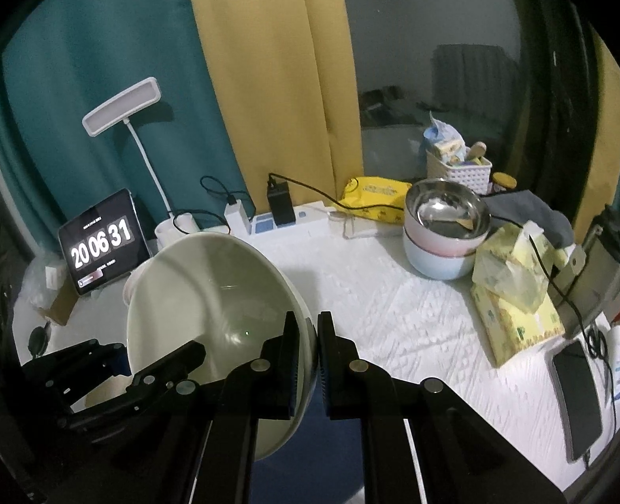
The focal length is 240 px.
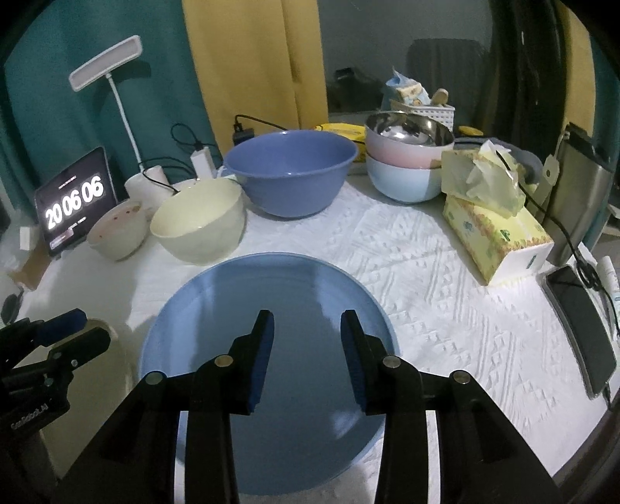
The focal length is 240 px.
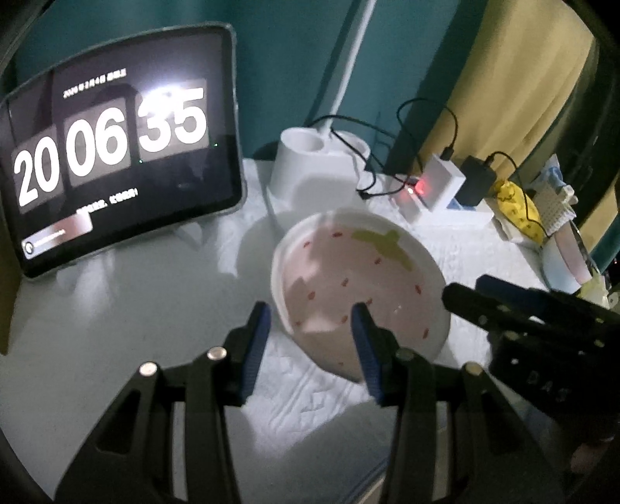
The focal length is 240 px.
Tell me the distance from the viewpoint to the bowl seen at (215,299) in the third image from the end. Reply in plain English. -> In camera coordinates, the bowl seen at (215,299) in the third image from the end has a depth of 0.158 m.
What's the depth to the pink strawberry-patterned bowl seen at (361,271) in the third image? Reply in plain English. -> Along the camera's viewing axis, the pink strawberry-patterned bowl seen at (361,271) in the third image is 0.195 m out.
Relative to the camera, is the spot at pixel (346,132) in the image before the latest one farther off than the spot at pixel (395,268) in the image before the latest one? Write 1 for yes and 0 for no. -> 1
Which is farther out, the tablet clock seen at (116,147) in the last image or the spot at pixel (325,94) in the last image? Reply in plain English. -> As for the tablet clock seen at (116,147) in the last image and the spot at pixel (325,94) in the last image, the farther away is the spot at pixel (325,94) in the last image.
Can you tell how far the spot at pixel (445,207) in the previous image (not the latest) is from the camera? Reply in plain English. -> The camera sees the spot at pixel (445,207) in the previous image (not the latest) at a depth of 0.259 m.
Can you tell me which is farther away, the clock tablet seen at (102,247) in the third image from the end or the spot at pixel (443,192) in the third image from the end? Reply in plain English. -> Of the clock tablet seen at (102,247) in the third image from the end and the spot at pixel (443,192) in the third image from the end, the camera is farther from the clock tablet seen at (102,247) in the third image from the end.
